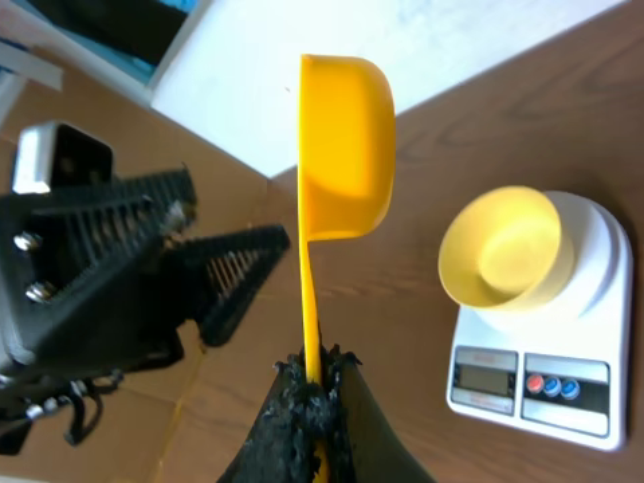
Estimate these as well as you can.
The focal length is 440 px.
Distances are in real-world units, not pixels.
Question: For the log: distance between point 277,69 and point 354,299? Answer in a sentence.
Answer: From point 277,69 to point 354,299 it is 43.0 centimeters.

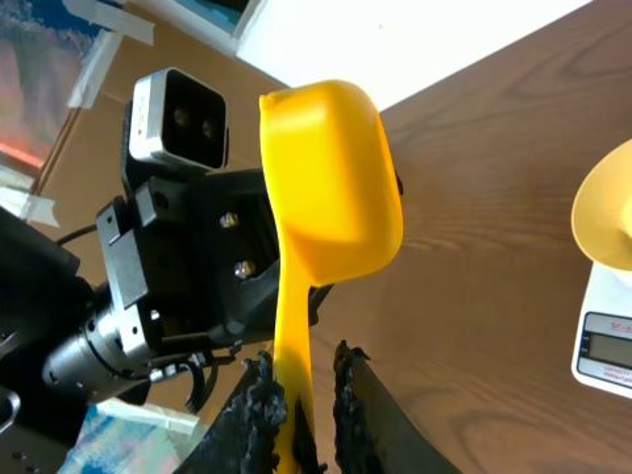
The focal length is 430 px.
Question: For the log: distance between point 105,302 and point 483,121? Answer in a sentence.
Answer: From point 105,302 to point 483,121 it is 61.8 centimeters.

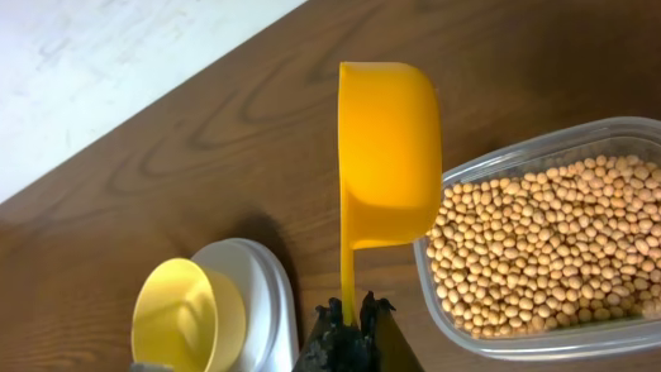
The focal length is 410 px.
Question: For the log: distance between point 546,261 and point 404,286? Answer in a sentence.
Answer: From point 546,261 to point 404,286 it is 12.8 centimeters.

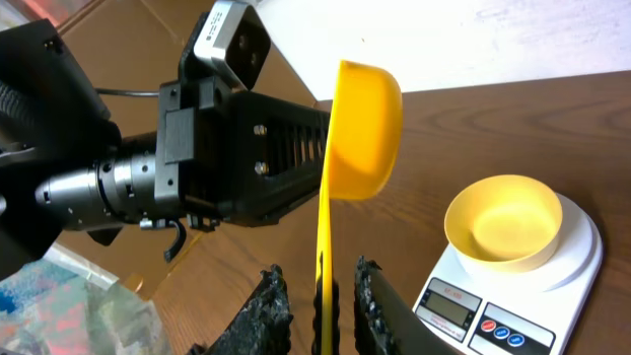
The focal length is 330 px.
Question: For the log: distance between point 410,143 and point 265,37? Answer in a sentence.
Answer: From point 410,143 to point 265,37 it is 51.5 centimeters.

